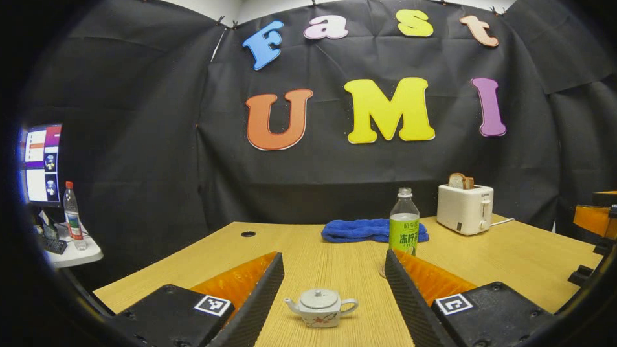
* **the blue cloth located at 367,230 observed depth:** 58.0 centimetres
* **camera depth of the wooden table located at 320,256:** 49.7 centimetres
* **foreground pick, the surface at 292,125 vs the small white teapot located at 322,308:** the small white teapot located at 322,308
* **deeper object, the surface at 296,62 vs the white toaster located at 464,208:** the surface at 296,62
